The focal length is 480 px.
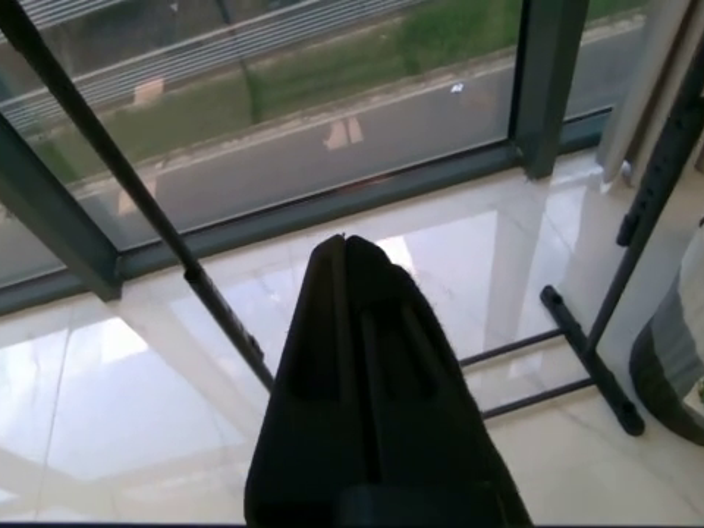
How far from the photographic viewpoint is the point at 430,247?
148.3cm

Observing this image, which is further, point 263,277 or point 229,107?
point 263,277

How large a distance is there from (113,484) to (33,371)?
51.3cm

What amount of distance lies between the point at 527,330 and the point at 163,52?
115.4 centimetres

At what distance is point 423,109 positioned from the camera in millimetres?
1453

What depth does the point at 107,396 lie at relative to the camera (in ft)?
4.380

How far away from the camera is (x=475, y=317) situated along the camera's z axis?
133.0 centimetres

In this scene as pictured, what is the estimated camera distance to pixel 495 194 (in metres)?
1.570

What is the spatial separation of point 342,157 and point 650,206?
0.901 metres

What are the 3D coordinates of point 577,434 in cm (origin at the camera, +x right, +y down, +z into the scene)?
(50.6, 38.8, 113.1)

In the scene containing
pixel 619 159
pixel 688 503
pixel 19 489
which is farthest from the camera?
pixel 619 159

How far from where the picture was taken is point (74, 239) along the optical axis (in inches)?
52.98

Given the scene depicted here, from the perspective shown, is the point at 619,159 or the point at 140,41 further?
the point at 619,159

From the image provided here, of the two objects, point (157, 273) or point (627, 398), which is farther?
point (157, 273)

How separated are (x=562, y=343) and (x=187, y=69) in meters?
1.172

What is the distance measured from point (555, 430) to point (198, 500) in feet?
2.842

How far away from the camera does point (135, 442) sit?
49.00 inches

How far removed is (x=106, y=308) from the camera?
5.000ft

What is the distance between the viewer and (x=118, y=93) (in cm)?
116.2

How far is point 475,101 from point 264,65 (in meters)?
0.656

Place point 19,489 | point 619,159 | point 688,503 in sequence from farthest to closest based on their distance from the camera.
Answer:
point 619,159
point 19,489
point 688,503

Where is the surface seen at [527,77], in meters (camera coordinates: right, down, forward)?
(0.494, -0.533, 1.415)

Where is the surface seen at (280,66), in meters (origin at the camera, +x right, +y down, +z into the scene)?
(-0.187, -0.514, 1.231)
